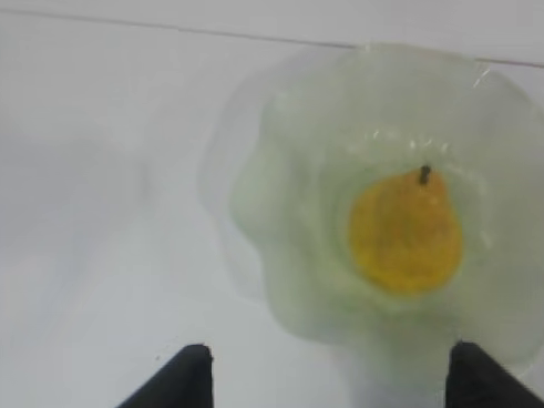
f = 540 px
**Tell me how wide the pear is.**
0.064 m

**Depth of the pear from the viewer?**
0.296 m

